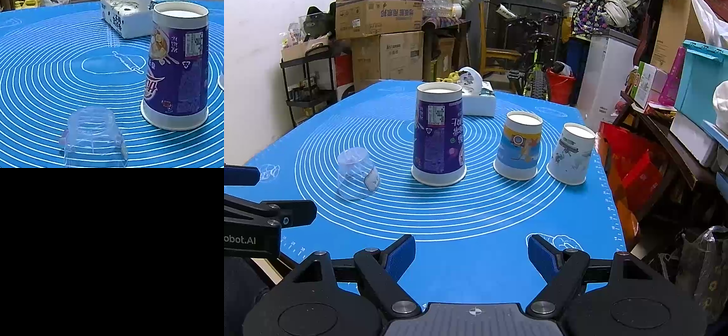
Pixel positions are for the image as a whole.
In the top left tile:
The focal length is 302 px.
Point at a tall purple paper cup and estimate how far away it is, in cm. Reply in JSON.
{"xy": [175, 67], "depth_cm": 28.5}
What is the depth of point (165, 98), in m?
0.308
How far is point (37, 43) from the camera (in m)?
0.534
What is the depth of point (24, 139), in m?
0.323
